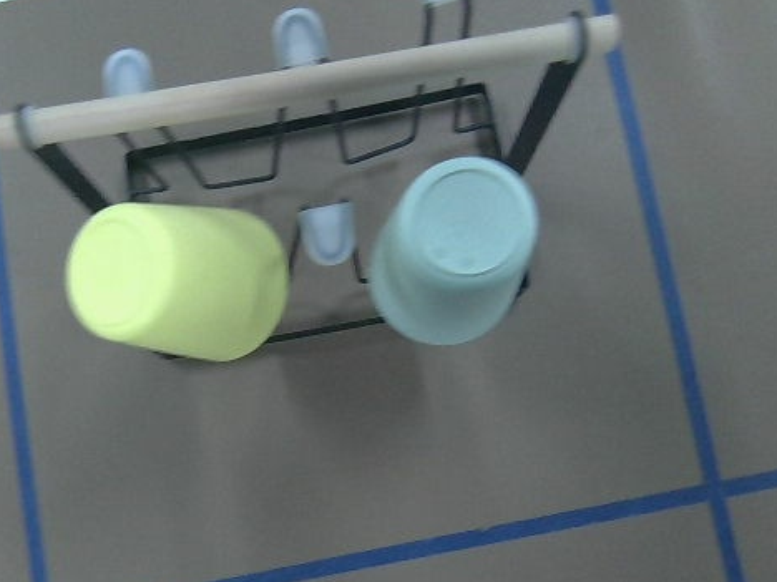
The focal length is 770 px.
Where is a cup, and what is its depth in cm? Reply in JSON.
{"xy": [185, 281], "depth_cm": 29.7}
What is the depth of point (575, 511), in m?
0.44
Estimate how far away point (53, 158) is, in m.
0.33
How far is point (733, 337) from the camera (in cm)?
45.2
